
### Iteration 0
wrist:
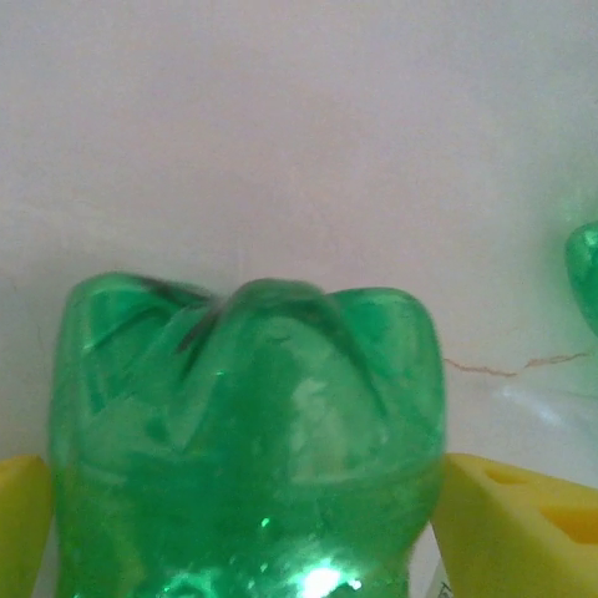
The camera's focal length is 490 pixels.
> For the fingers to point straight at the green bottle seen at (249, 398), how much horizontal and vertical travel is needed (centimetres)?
Right: 0.1cm, up: 2.9cm

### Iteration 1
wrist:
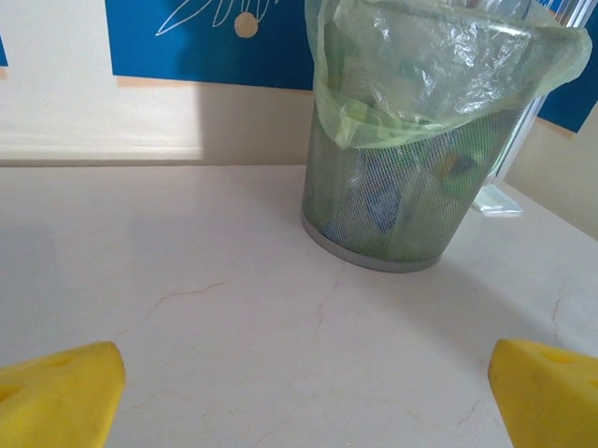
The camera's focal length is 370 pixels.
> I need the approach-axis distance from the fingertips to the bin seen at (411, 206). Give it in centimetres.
30.0cm
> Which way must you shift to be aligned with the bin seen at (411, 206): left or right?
Right
